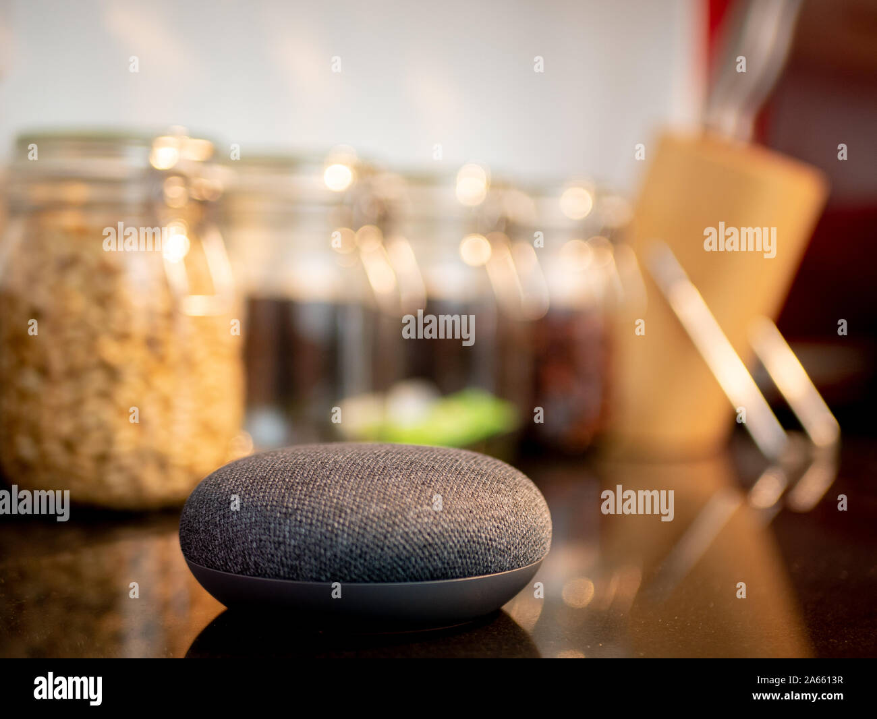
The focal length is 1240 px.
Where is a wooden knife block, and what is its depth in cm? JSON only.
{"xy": [724, 281], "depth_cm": 69.5}
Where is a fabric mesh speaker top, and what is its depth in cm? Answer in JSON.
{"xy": [367, 514], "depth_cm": 34.6}
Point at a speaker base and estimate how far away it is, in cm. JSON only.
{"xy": [373, 596], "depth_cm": 34.3}
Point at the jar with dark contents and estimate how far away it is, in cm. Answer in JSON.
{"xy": [301, 292], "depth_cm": 60.4}
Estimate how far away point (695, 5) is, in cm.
96.1
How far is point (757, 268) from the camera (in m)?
0.700
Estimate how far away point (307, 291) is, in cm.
60.9
